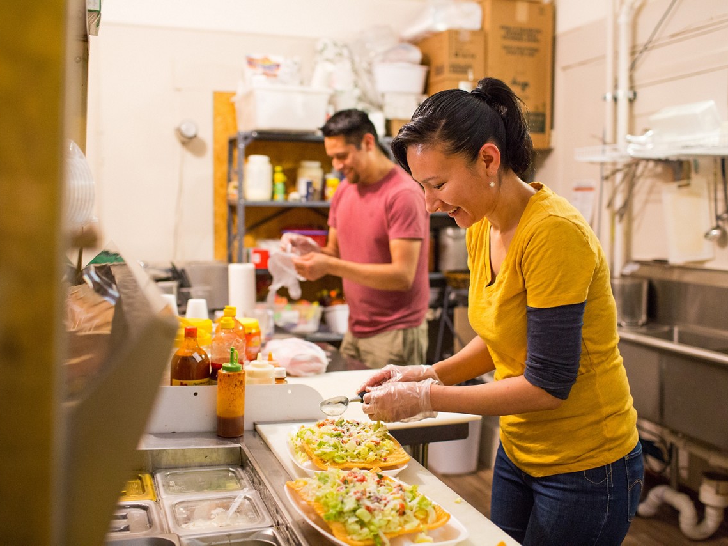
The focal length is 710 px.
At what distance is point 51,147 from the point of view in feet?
1.92

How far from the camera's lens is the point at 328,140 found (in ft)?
10.6

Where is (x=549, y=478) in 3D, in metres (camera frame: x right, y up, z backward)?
(0.43, -0.47, -1.62)

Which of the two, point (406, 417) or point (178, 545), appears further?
point (406, 417)

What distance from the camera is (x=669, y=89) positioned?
13.0 feet

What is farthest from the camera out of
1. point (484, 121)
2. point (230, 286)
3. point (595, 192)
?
point (595, 192)

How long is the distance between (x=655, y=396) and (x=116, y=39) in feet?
12.6

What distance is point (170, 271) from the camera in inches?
161

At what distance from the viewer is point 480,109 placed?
1.59 m

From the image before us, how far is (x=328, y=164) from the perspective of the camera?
16.5ft

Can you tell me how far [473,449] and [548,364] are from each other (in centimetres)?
290

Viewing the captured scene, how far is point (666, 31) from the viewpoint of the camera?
13.0 feet

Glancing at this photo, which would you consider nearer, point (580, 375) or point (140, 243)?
point (580, 375)

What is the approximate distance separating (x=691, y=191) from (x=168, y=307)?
11.7ft

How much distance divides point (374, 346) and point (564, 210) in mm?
1837

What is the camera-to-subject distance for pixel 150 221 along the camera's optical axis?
188 inches

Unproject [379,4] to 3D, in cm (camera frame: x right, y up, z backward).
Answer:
(11, 194, -512)

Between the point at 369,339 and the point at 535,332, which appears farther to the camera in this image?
the point at 369,339

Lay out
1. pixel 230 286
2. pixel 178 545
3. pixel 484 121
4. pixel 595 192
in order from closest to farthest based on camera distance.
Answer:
pixel 178 545
pixel 484 121
pixel 230 286
pixel 595 192

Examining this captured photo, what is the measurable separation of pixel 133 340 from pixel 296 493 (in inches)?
31.8

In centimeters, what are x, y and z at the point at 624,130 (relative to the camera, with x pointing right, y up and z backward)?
(154, 85, -418)

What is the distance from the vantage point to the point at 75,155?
4.61ft

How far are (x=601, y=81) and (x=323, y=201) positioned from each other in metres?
1.94
